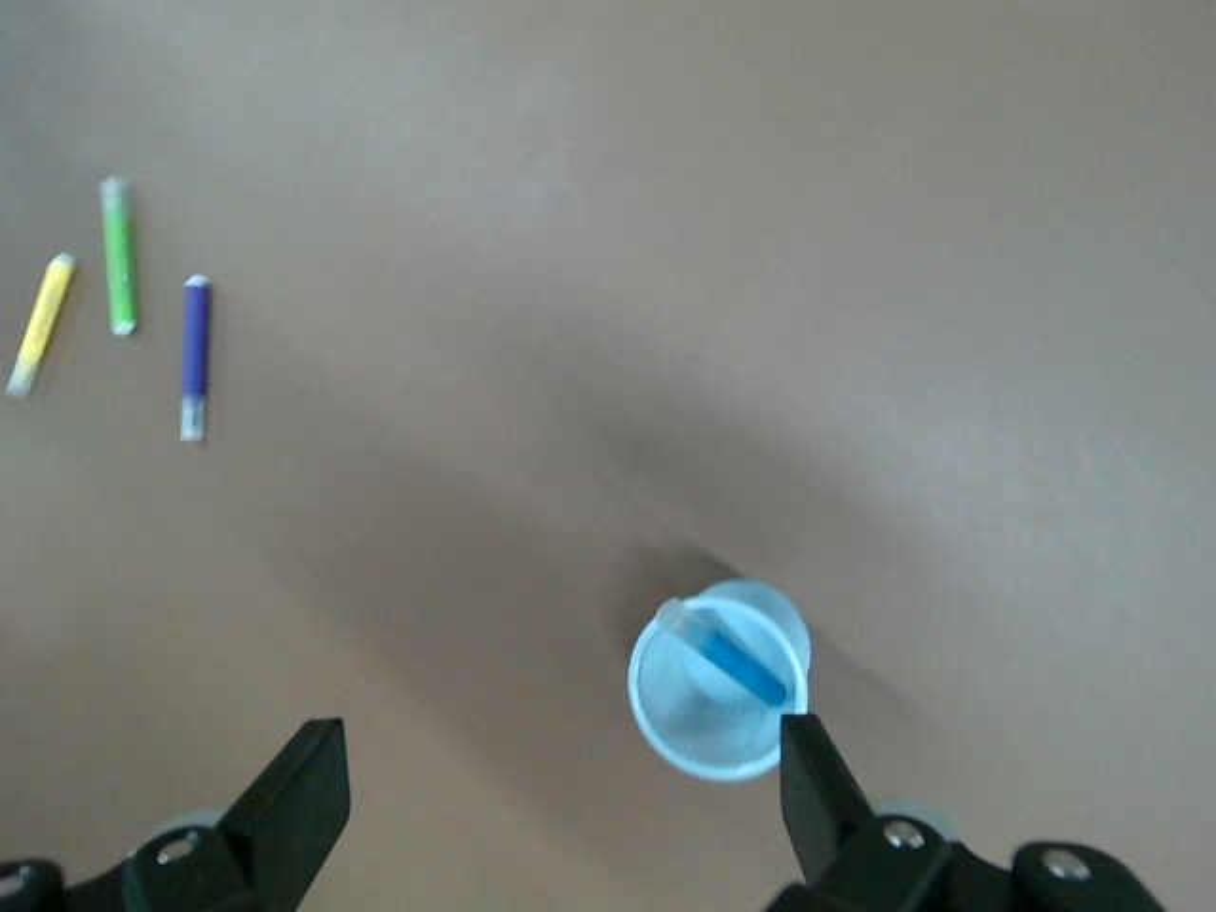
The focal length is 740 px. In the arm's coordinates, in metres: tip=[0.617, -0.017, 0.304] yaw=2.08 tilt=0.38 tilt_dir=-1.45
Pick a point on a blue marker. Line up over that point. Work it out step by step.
Blue marker: at (732, 660)
Where the gripper would land: (762, 565)
Offset right in the image ≈ -0.008 m
Offset up in the image ≈ -0.045 m
Image right, in the arm's axes = (cos(yaw), sin(yaw)) = (cos(2.08), sin(2.08)) = (-0.487, 0.873)
Image up, in the arm's axes = (-sin(yaw), cos(yaw)) = (-0.873, -0.487)
Move = offset right × image right + offset up × image up = -0.008 × (-0.487, 0.873) + (-0.045) × (-0.873, -0.487) = (0.043, 0.015) m
Goal = tip + move = (0.617, -0.017) + (0.043, 0.015) = (0.660, -0.002) m
Distance to move = √(0.043² + 0.015²) = 0.046 m
Already lined up (within 0.02 m)? 0.046 ≥ 0.02, so no
